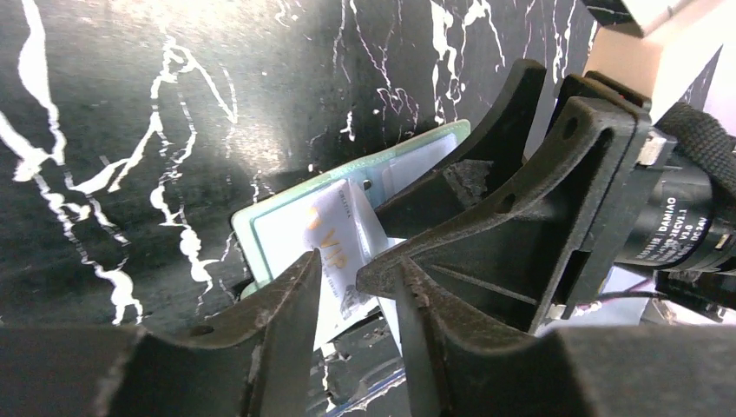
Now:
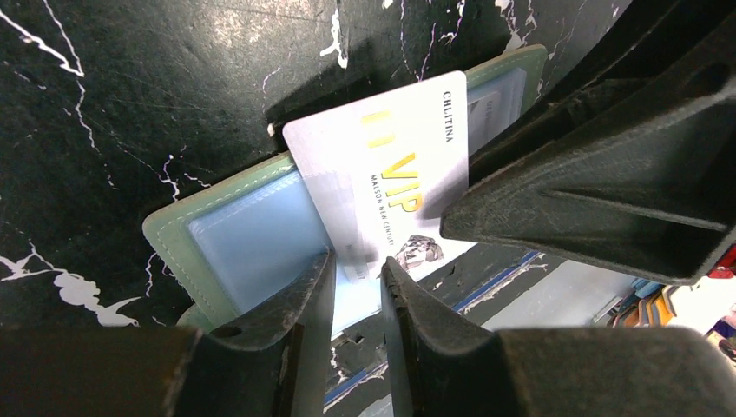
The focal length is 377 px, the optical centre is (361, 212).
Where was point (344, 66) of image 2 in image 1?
[352, 139]
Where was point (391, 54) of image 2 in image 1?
[377, 137]
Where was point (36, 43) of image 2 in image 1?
[223, 107]
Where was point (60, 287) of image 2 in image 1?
[183, 238]
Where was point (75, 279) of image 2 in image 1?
[192, 235]
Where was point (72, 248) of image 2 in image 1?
[198, 214]
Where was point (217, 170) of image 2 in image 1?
[279, 185]
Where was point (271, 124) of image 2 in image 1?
[311, 164]
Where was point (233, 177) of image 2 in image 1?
[287, 191]
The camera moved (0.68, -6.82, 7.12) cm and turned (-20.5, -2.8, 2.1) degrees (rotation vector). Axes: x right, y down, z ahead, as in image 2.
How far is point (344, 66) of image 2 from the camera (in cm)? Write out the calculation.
Match in image 1: (352, 139)
Lens distortion: small
Without the rotation = (352, 139) rotated by (20.5, 2.8, -2.1) degrees = (365, -19)
Shift in y = -19 − 66 = -85 px
Pixels from centre = -19 − 212 = -231 px
Depth = (focal length × move down − pixels from centre × move ahead) ÷ shift = (377 × (-6.82) − (-231) × 7.12) ÷ (-85) = (-2571.14 − (-1644.72)) ÷ (-85) = -926.42 ÷ (-85) = 10.9 cm
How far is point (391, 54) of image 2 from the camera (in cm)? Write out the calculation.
Match in image 1: (377, 137)
Lens distortion: small
Without the rotation = (377, 137) rotated by (20.5, 2.8, -2.1) degrees = (394, -23)
Shift in y = -23 − 54 = -77 px
Pixels from centre = -23 − 212 = -235 px
Depth = (focal length × move down − pixels from centre × move ahead) ÷ shift = (377 × (-6.82) − (-235) × 7.12) ÷ (-77) = (-2571.14 − (-1673.2)) ÷ (-77) = -897.94 ÷ (-77) = 11.7 cm
